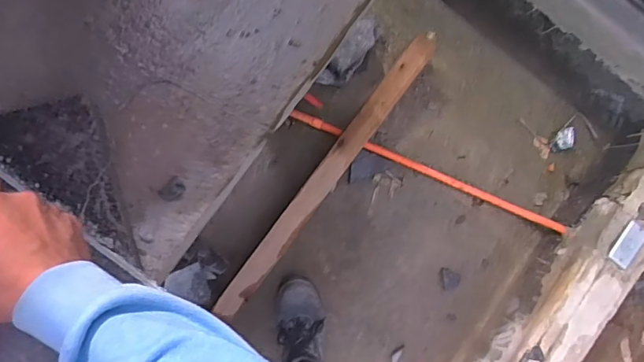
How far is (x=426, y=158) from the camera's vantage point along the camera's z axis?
1283 millimetres

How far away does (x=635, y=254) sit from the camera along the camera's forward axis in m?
1.10

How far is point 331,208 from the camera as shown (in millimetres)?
1227

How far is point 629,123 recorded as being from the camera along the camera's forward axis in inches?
49.53

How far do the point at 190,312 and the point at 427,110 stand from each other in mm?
1078

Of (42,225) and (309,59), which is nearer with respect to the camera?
(42,225)

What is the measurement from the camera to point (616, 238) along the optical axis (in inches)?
43.59

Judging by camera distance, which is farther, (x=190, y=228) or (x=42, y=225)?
(x=190, y=228)

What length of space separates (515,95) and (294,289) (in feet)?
2.67

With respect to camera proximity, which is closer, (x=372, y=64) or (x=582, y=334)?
(x=582, y=334)

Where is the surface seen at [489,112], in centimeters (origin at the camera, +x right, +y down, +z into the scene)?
(46.8, -19.3, 132.3)

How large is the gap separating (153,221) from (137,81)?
0.479 feet

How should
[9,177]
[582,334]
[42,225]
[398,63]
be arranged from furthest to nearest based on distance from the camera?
[398,63] > [582,334] > [9,177] > [42,225]

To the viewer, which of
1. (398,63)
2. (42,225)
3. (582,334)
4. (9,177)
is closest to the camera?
(42,225)

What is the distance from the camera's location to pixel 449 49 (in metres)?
1.30

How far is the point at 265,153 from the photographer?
48.29 inches

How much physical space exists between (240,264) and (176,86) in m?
0.76

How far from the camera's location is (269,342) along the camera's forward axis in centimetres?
116.4

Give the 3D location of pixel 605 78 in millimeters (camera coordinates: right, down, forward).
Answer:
(684, -248, 1140)

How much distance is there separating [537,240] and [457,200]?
9.69 inches

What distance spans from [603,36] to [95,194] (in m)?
1.10

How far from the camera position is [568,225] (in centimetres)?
122.5

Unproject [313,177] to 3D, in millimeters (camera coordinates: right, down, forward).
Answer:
(-20, -9, 1161)
